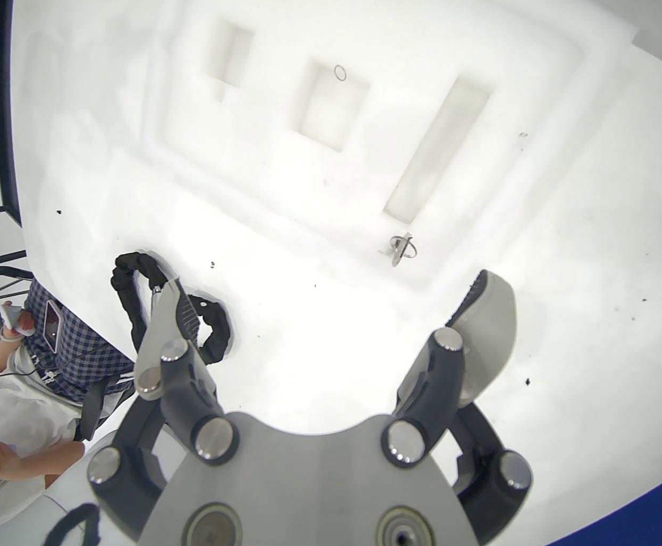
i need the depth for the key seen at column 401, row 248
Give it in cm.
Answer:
19.1cm
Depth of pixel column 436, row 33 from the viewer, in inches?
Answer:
5.5in
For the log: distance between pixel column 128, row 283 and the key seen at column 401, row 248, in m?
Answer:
0.378m
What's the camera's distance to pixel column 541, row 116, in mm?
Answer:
139mm
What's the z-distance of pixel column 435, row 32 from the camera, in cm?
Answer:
14.0cm
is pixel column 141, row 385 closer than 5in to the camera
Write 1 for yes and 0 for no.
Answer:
1
